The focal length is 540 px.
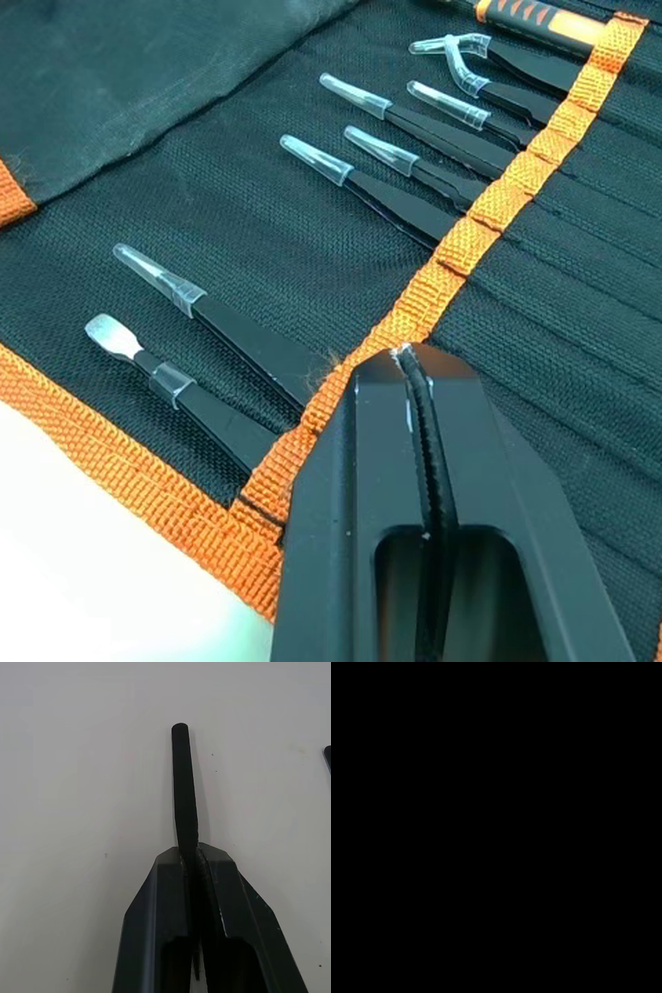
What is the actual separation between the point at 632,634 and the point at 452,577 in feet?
0.136

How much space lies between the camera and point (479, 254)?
11.5 cm

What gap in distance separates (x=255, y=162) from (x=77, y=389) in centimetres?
7.4

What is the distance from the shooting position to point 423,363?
0.282 feet

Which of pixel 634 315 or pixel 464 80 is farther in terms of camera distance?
pixel 464 80

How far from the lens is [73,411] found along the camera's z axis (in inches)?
3.87

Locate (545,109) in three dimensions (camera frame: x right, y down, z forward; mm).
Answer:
(58, -60, 144)

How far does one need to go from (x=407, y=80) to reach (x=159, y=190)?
7.8cm

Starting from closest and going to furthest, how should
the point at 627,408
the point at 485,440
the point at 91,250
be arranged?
the point at 485,440, the point at 627,408, the point at 91,250

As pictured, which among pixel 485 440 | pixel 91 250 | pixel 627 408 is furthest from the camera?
pixel 91 250

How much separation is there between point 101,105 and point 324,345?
0.091 m

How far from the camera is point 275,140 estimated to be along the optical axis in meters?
0.147

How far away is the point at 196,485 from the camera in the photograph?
94 millimetres

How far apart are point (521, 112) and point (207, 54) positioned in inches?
3.56

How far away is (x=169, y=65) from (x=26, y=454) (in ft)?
0.360

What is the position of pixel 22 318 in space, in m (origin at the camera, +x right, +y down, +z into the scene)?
(-0.063, -0.002, 0.111)

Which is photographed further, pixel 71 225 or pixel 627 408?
pixel 71 225

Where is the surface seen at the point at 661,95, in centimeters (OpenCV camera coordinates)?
(9.0, -6.4, 14.2)

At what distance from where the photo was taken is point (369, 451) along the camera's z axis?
65mm

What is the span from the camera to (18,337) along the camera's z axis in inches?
4.25

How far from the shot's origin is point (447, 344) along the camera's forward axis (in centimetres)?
10.8

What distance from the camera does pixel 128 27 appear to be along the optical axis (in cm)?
15.1

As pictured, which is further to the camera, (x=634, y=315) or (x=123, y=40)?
(x=123, y=40)
